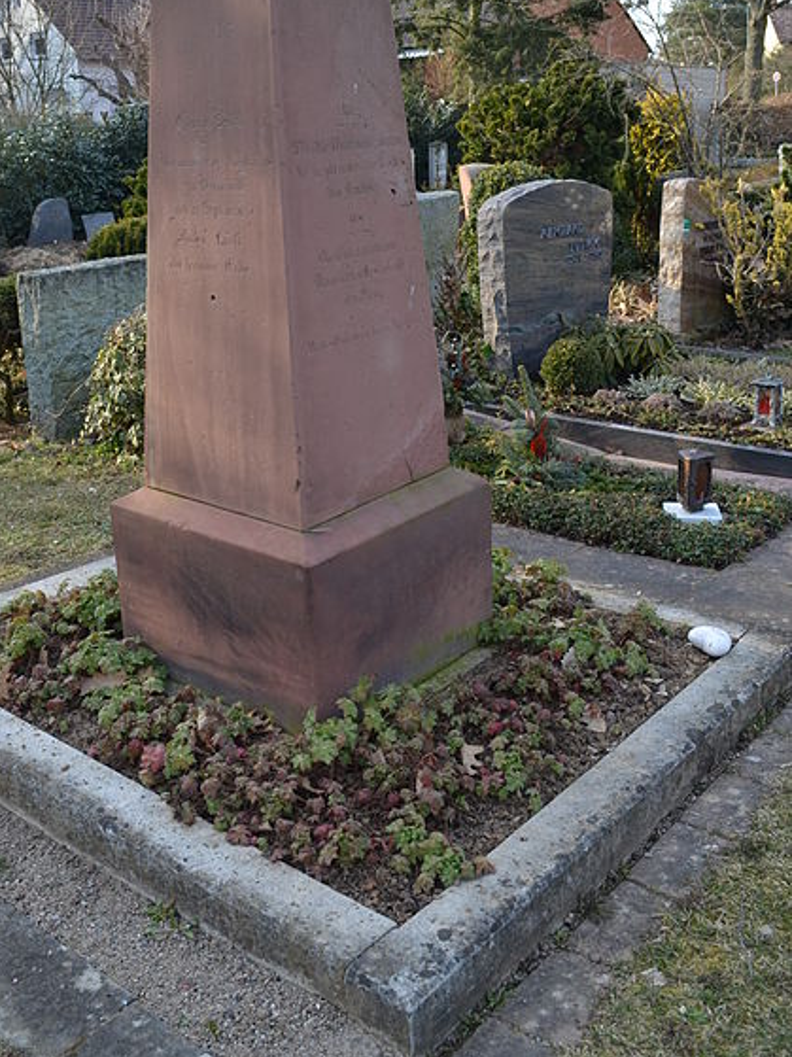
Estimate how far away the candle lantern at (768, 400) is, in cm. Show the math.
Edges: (769, 378), (769, 427)
True size: about 30.3 cm
Apparent size = 427 - 378 = 49 px
Focal length: about 1090 px
Distance from the camera = focal length * true size / apparent size = 1090 * 30.3 / 49 = 674.0 cm
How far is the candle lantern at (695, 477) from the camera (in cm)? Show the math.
Edges: (695, 449), (695, 513)
True size: about 30.5 cm
Apparent size = 513 - 449 = 64 px
Distance from the camera = focal length * true size / apparent size = 1090 * 30.5 / 64 = 519.5 cm
